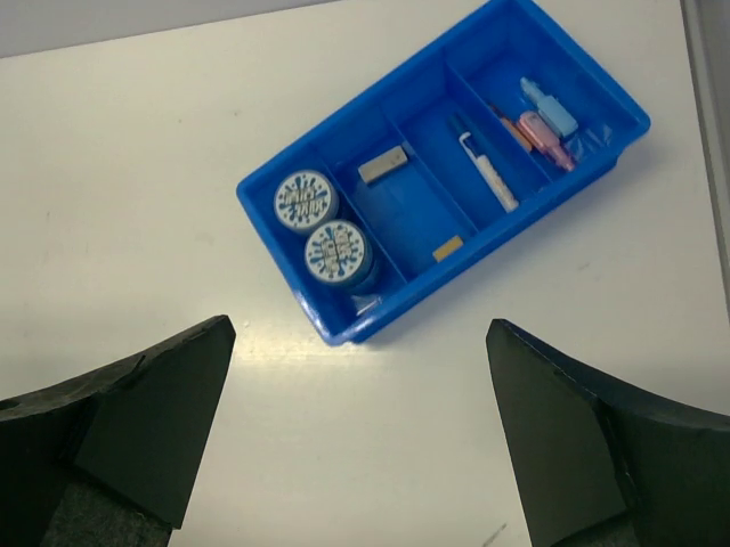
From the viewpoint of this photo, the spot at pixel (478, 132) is 0.497m away.
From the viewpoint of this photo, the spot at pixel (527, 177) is 0.473m away.
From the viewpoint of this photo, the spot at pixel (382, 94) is 0.450m away.
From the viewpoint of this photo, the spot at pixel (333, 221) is 0.435m away.
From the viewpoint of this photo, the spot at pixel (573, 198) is 0.465m away.
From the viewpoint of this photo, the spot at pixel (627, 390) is 0.087m away.
